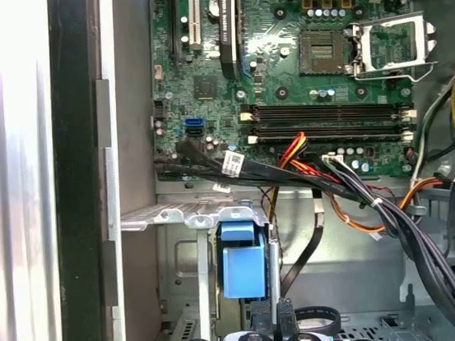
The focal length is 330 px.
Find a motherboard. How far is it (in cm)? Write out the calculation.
Position in the image: (262, 63)
Edge pixels: (152, 79), (410, 79)
Size in pixels = 410 - 152 = 258 px
Real size ≈ 24.2 cm
Distance = focal length × real size / size in pixels = 330 × 24.2 / 258 = 31.0 cm
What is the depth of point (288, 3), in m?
0.303
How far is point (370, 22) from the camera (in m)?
0.298
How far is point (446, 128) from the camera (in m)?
0.319
